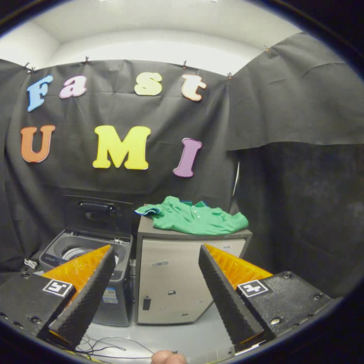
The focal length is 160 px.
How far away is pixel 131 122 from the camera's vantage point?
3.077 feet

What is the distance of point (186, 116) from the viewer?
1021 mm

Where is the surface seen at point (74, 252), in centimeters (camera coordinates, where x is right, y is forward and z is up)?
(-51.6, 59.9, -40.5)

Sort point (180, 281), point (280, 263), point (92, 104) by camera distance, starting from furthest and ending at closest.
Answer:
point (92, 104), point (280, 263), point (180, 281)

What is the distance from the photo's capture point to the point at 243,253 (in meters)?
0.526

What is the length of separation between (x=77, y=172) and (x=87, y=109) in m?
0.501

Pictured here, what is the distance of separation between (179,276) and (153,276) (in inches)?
3.68

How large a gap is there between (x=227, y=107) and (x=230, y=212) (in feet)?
2.912

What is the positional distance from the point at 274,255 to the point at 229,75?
1516 millimetres

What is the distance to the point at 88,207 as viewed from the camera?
67.0cm

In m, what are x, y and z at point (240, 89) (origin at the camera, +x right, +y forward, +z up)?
(0.453, 0.930, 0.757)

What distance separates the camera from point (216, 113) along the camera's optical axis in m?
1.053

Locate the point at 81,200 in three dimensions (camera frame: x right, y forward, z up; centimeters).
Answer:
(-47.6, 66.5, -10.2)

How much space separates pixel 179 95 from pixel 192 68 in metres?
0.339

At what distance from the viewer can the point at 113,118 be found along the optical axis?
0.904m

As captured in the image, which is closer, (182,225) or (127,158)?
(182,225)

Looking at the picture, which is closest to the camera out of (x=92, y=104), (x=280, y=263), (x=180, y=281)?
(x=180, y=281)

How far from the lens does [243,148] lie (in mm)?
979

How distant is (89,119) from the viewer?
0.866 m

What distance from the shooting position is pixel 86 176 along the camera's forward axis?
925mm

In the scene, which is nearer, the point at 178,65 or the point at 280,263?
the point at 280,263

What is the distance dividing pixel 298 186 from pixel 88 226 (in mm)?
1074
